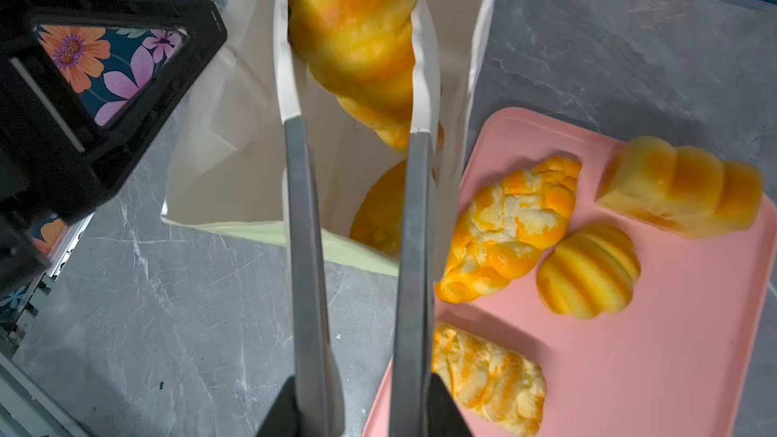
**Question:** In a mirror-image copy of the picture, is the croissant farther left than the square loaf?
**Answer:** no

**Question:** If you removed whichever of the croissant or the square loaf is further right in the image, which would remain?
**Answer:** the croissant

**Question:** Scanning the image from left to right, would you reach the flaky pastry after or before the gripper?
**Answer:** after

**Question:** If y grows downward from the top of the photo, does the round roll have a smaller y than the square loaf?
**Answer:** no

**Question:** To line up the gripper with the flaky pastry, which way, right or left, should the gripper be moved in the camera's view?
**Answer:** right

